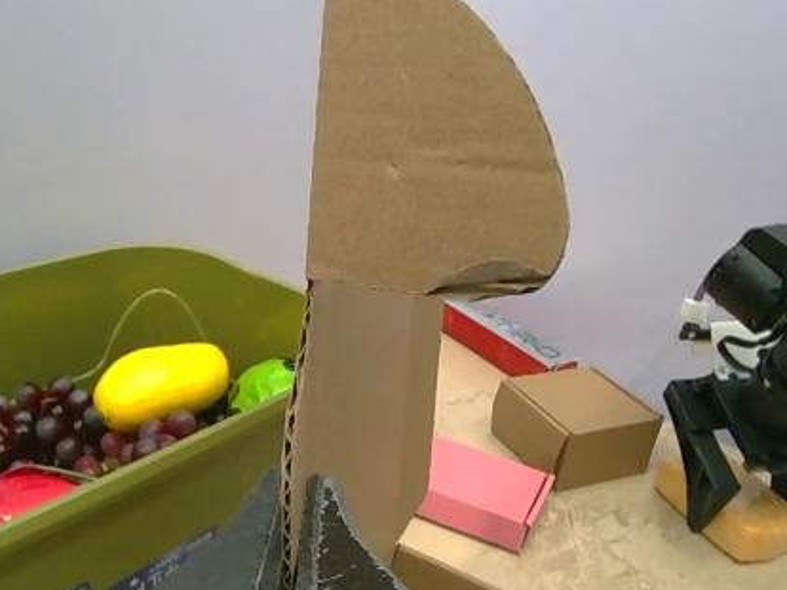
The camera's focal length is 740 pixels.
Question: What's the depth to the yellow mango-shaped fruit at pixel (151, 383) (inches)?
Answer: Depth: 21.4 in.

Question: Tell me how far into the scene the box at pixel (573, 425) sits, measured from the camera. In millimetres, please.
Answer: Maybe 648 mm.

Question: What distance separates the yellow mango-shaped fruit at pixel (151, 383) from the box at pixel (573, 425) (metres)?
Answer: 0.359 m or so.

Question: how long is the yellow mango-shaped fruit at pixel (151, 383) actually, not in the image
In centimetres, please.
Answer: Best guess, 10.8 cm.

